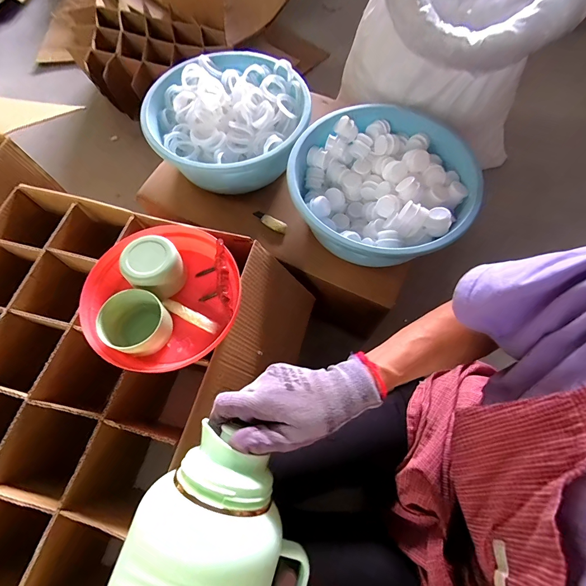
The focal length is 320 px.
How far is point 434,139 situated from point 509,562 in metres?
0.789

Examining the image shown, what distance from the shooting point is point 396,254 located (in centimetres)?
56.7

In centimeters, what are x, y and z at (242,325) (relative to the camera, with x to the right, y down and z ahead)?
(-8.7, 5.6, 54.3)

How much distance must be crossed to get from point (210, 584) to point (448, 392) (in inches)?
14.99

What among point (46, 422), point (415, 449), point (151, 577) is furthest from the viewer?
point (46, 422)

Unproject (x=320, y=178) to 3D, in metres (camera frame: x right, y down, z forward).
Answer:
(0.061, -0.259, 0.716)

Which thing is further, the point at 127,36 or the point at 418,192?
the point at 127,36

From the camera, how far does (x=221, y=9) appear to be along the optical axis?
128.7 cm

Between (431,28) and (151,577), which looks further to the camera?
(431,28)

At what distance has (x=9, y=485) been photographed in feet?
1.457

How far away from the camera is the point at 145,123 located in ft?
2.260

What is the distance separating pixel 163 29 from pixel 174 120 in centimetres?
83.0

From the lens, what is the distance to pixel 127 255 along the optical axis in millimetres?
474

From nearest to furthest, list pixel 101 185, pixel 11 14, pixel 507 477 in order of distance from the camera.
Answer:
pixel 507 477
pixel 101 185
pixel 11 14

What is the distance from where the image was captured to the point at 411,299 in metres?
1.003

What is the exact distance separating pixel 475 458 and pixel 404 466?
16.6 cm

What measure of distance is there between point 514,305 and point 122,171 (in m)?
1.483

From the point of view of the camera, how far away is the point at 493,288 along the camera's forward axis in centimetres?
28.9

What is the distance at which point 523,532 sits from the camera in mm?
231

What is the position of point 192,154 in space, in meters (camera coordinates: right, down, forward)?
(-0.227, -0.315, 0.719)

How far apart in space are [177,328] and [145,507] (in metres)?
0.270

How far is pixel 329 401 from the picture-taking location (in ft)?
0.941

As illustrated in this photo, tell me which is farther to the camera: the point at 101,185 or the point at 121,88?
the point at 101,185
